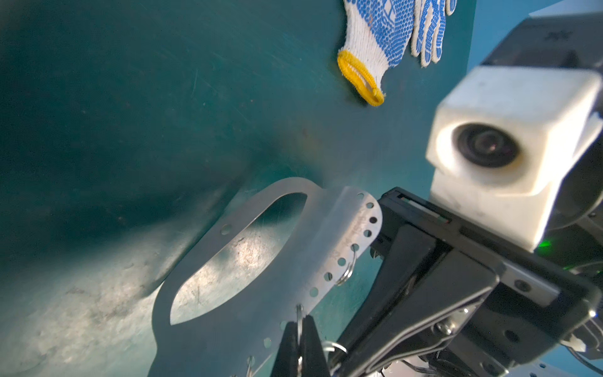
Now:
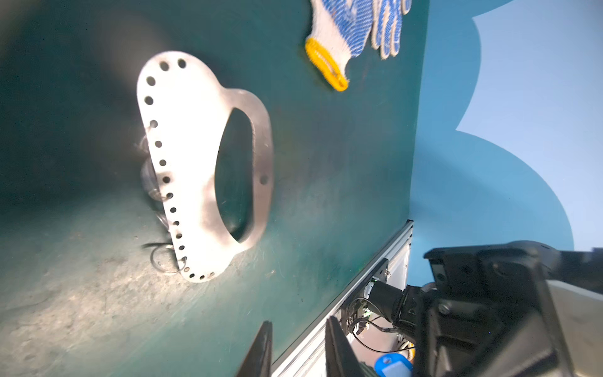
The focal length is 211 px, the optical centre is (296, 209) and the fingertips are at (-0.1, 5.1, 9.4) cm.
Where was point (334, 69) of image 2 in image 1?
[370, 83]
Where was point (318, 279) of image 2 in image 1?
[344, 314]
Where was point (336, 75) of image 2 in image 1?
[372, 90]
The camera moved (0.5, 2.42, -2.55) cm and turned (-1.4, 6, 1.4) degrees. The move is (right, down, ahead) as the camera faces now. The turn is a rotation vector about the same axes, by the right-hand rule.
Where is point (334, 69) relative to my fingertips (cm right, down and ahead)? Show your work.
Match in image 1: (370, 83)
Lens distortion: small
With the camera's turn undone = (370, 83) rotated by (1.4, -6, -1.4) degrees = (344, 78)
Parallax in x = 344 − 334 = 10 px
Pixels from centre = 344 − 296 = 48 px
Depth = (focal length × move right − pixels from centre × move ahead) / parallax = (211 × 0.5 − 48 × (-2.55)) / 10 = (105.5 − (-122.4)) / 10 = 227.9 / 10 = 22.8 cm
Right of the camera ≈ 4.1 cm
Down from the camera ≈ -14.2 cm
From the fingertips = (right, down, depth) − fingertips = (4.1, -14.2, 22.8) − (-0.1, 5.1, 9.4) = (4.2, -19.3, 13.4) cm
Between the fingers? no
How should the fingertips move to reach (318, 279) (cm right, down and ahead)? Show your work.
Match in image 1: (344, 314)
Lens distortion: small, but non-square pixels can throw off triangulation
Estimated depth ≈ 32.0 cm
Right of the camera ≈ 3.3 cm
Down from the camera ≈ 9.8 cm
From the fingertips = (right, down, depth) − fingertips = (3.3, 9.8, 32.0) − (-0.1, 5.1, 9.4) = (3.4, 4.7, 22.6) cm
Between the fingers? no
